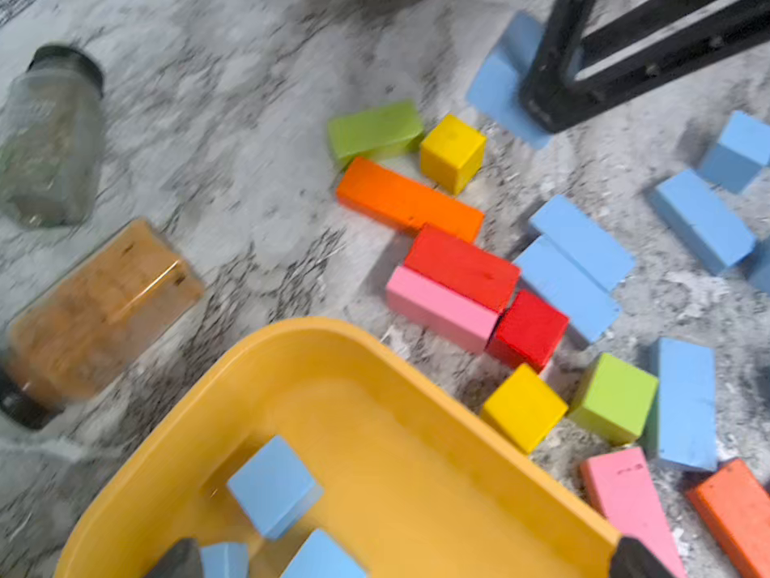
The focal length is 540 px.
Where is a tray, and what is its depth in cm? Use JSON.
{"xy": [477, 571], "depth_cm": 25.1}
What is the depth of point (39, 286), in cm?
31.6
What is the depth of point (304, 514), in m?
0.261
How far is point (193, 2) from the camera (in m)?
0.416
